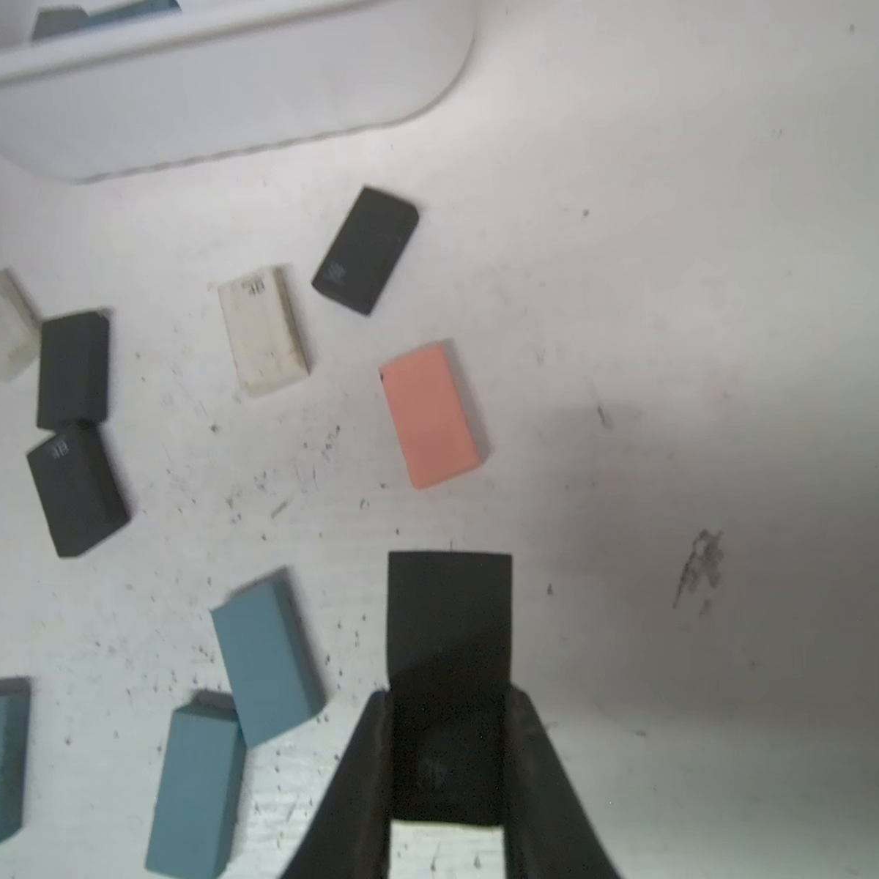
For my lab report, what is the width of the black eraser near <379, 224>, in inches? That'd be about 1 inch.
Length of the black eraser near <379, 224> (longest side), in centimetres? Approximately 5 centimetres.
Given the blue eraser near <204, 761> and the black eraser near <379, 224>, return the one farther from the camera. The farther one is the black eraser.
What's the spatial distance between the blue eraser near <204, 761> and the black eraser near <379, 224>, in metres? approx 0.19 metres
